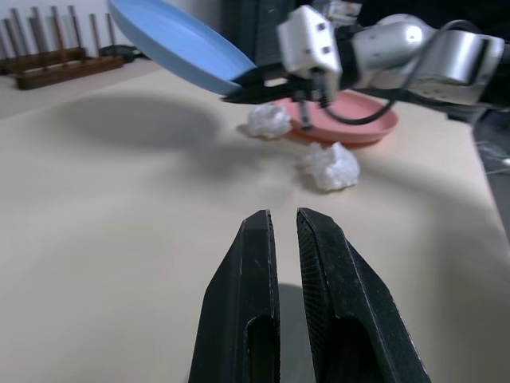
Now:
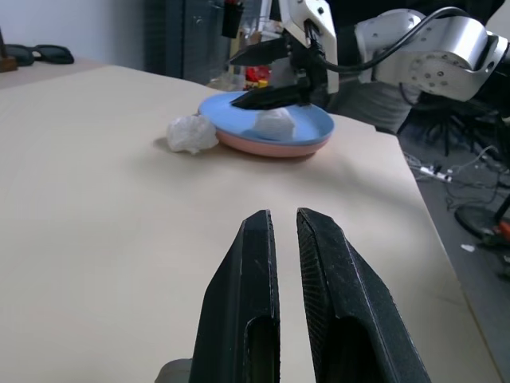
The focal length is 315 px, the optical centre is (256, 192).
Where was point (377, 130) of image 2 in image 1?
[449, 119]
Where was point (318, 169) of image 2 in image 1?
[383, 155]
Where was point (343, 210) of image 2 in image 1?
[403, 193]
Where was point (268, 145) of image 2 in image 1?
[337, 132]
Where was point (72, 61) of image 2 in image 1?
hidden
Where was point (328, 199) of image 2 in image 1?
[390, 182]
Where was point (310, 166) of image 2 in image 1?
[375, 152]
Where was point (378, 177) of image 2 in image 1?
[442, 165]
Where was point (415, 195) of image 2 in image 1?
[480, 183]
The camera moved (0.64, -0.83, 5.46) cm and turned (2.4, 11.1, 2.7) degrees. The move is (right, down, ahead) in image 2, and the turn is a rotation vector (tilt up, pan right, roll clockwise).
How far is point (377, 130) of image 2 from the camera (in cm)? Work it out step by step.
Same point in image 1: (449, 119)
Lens distortion: small
Without the rotation = (449, 119) rotated by (-2.4, -11.1, -2.7) degrees = (369, 132)
Shift in x = 369 - 377 = -8 px, too small to triangulate
Depth by eye ~ 57.5 cm
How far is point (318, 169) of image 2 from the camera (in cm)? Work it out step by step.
Same point in image 1: (383, 155)
Lens distortion: small
Without the rotation = (383, 155) rotated by (-2.4, -11.1, -2.7) degrees = (315, 166)
Shift in x = 315 - 318 = -3 px, too small to triangulate
Depth by eye ~ 38.0 cm
